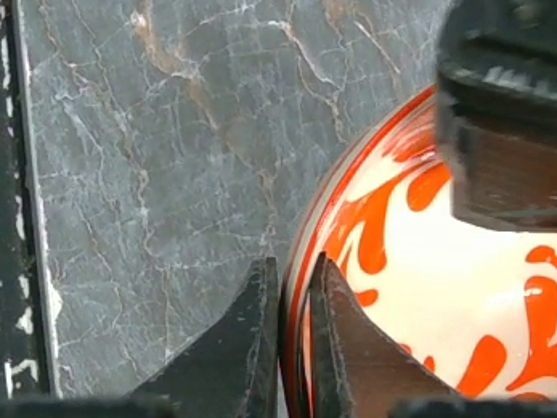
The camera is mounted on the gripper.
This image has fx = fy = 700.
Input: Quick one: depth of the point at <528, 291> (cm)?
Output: 18.7 cm.
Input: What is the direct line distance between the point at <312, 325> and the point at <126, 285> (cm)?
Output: 17.1 cm.
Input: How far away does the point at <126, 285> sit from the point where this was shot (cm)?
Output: 26.3 cm.
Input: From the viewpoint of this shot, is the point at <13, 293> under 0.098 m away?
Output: No.
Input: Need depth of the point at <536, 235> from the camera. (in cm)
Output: 18.5 cm.
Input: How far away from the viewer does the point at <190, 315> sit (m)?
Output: 0.276 m.
